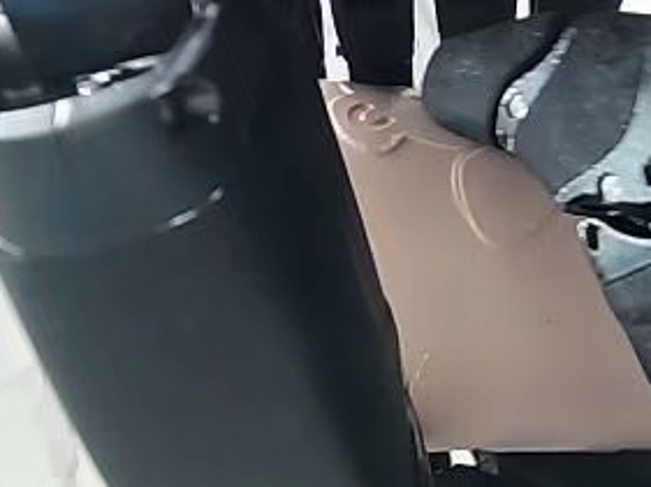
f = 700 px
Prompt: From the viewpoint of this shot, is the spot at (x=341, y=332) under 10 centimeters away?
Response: Yep.

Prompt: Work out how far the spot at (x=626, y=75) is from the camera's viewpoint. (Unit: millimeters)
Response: 81

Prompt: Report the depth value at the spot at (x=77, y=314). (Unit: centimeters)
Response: 6.3

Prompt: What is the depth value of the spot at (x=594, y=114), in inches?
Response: 3.3

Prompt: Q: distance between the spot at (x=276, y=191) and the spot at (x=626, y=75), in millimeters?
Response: 47

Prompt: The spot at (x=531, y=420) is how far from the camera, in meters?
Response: 0.106

